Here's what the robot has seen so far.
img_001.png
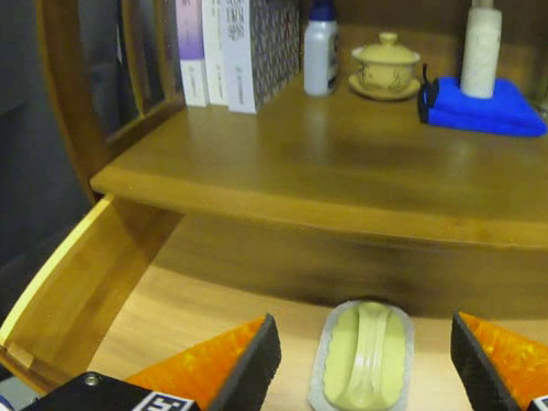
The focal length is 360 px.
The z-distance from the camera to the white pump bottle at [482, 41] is 32.0 centimetres.
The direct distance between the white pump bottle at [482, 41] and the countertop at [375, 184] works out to 25.8 centimetres.
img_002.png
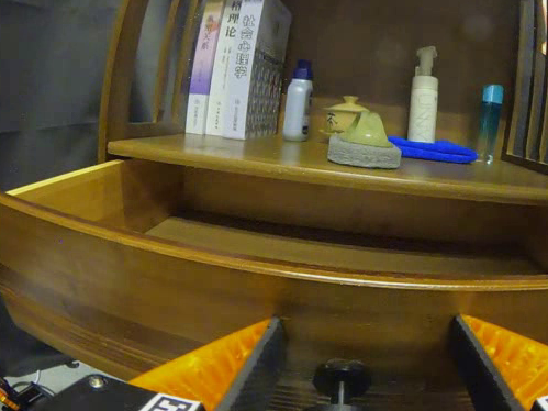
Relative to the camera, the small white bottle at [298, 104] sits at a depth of 50.5 centimetres.
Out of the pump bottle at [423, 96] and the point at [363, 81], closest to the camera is the pump bottle at [423, 96].
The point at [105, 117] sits 33.1 centimetres from the camera.
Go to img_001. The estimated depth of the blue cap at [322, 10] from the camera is 33.3 centimetres.
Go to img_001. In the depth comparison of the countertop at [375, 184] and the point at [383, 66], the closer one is the countertop at [375, 184].
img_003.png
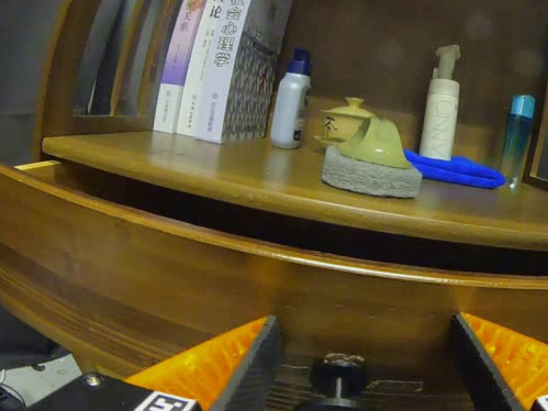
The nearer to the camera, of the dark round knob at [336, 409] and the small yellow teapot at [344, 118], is the dark round knob.
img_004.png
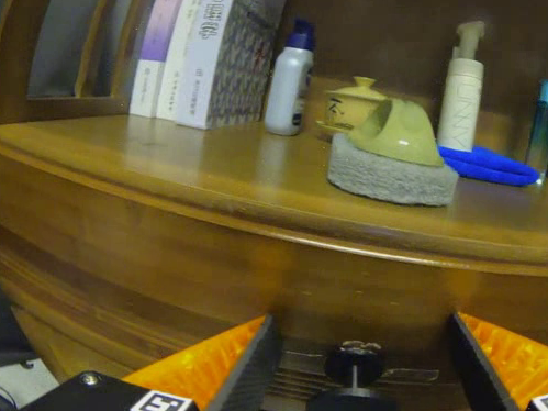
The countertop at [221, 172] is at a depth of 18.0 centimetres.
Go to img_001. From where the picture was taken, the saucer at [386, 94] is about 38.0 centimetres away.
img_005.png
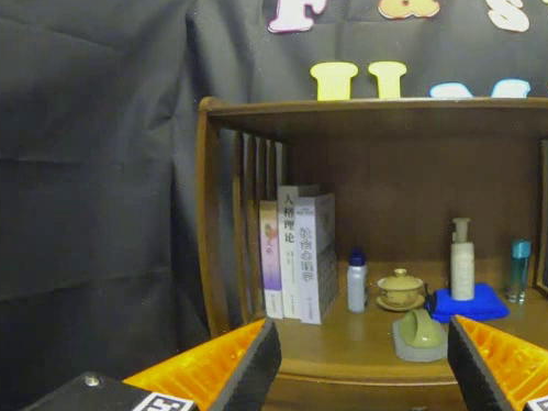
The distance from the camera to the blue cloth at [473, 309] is 52.1 centimetres.
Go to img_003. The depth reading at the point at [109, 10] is 72.6 centimetres.
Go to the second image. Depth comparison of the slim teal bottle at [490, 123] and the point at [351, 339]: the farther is the slim teal bottle at [490, 123].
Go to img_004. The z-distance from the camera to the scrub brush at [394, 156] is 18.1 centimetres.
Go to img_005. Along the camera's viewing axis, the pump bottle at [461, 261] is 57.5 centimetres out.
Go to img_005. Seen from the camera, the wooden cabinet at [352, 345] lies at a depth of 49.2 centimetres.
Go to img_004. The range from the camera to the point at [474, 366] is 9.9 centimetres.
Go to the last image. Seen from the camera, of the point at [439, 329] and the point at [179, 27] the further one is the point at [179, 27].
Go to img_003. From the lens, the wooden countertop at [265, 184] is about 24.2 centimetres away.
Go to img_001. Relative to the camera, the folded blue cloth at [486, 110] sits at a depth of 31.5 centimetres.
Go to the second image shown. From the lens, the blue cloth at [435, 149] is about 43.9 centimetres away.
